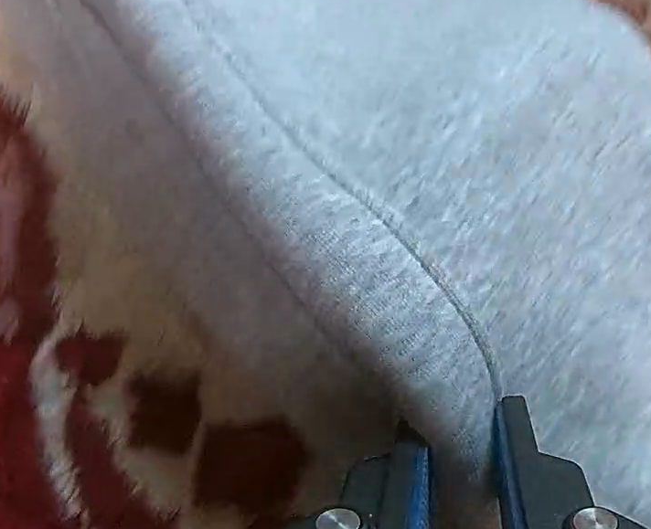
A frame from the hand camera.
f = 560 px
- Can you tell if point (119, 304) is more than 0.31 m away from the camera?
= no
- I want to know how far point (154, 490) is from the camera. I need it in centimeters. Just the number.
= 15.0
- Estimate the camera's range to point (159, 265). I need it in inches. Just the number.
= 6.8
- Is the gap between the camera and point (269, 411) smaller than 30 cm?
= yes
